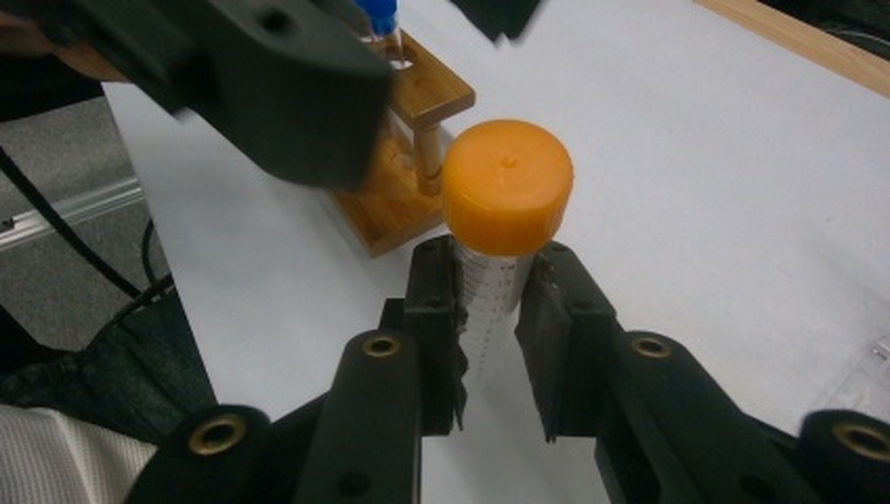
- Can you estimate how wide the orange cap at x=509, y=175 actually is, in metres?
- Around 0.016 metres
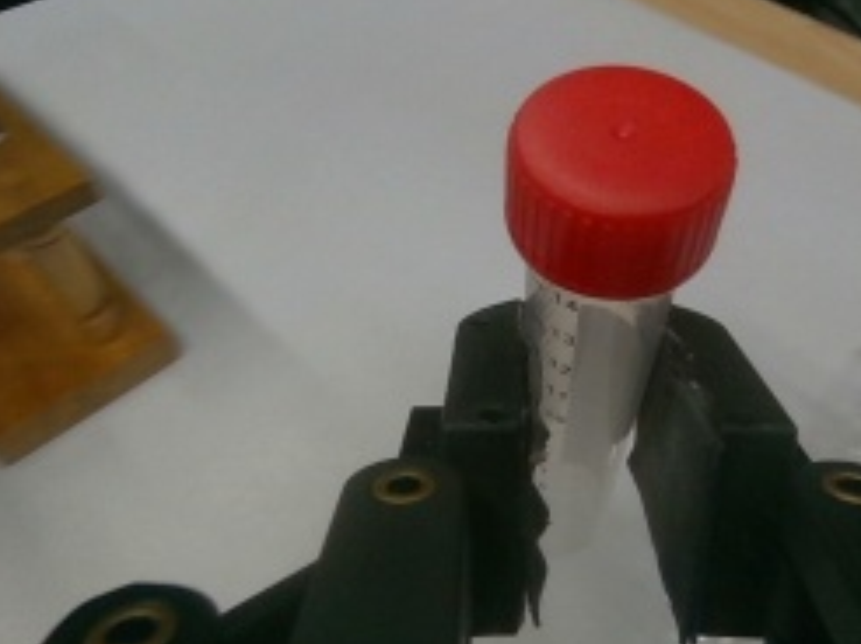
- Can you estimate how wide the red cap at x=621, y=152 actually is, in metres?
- Around 0.016 metres
